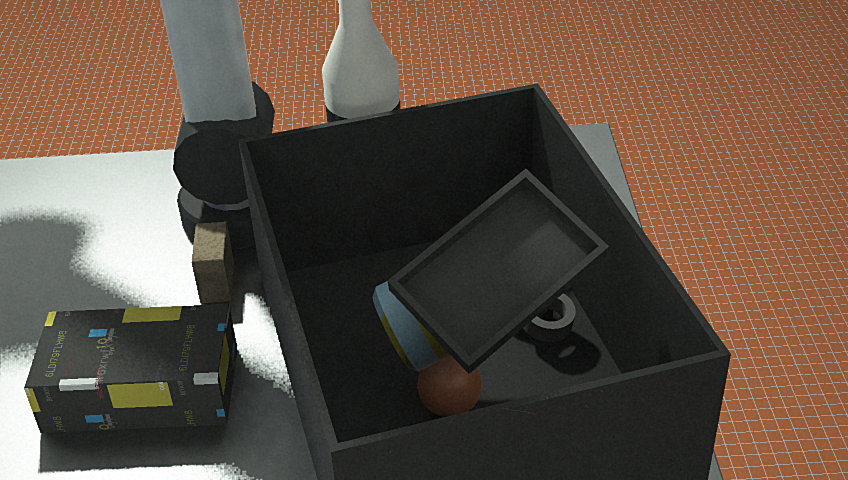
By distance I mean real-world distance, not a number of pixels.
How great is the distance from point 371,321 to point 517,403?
1.111 ft

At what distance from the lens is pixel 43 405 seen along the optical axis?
1010 mm

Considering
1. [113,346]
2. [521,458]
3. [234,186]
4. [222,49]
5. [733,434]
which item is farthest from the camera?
[733,434]

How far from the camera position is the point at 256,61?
3.27 metres

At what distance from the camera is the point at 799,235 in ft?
8.46

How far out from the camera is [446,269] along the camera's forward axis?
0.95 m

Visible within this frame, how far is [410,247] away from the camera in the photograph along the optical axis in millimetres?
1213

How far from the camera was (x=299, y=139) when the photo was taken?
1.09m

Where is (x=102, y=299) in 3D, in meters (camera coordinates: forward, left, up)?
(1.171, 0.327, -0.061)

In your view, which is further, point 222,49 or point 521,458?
point 222,49

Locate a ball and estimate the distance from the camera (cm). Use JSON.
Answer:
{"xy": [449, 387], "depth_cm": 98.9}

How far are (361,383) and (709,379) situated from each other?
34.3 centimetres

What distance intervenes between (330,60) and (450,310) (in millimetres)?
319

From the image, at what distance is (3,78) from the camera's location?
324.5cm

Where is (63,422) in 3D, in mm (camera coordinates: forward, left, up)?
(1024, 321, -162)

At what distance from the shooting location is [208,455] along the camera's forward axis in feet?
3.30

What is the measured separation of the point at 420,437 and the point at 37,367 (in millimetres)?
401

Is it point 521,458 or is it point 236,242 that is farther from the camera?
point 236,242
